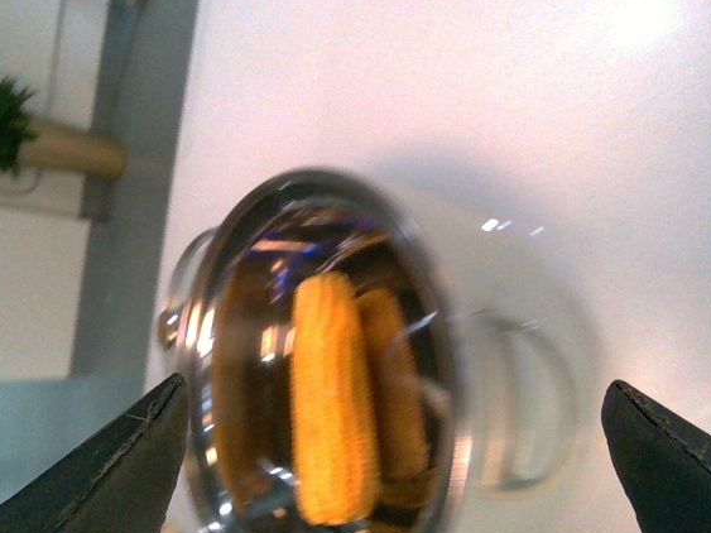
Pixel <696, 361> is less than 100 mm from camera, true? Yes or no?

no

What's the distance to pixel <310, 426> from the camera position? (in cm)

31.7 cm

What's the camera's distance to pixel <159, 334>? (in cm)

58.3 cm

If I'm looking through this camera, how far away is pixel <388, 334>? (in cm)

34.8 cm

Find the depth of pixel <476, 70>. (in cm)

38.3 cm

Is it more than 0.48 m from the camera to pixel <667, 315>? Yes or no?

no

